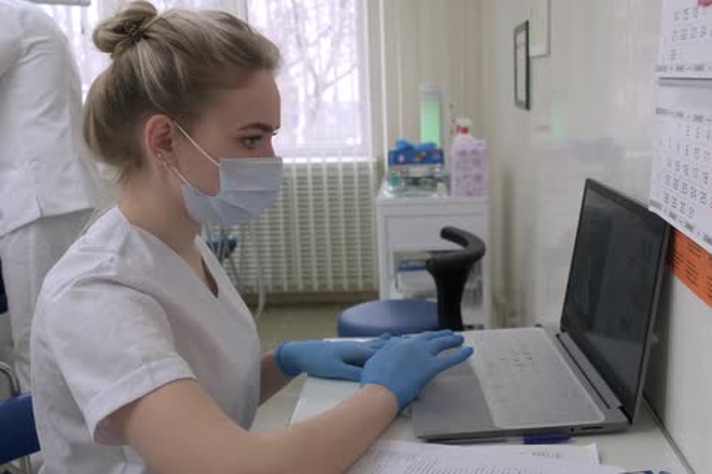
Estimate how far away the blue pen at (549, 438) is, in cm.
95.0
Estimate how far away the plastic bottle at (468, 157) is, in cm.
258.8
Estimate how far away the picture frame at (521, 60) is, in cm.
235.2
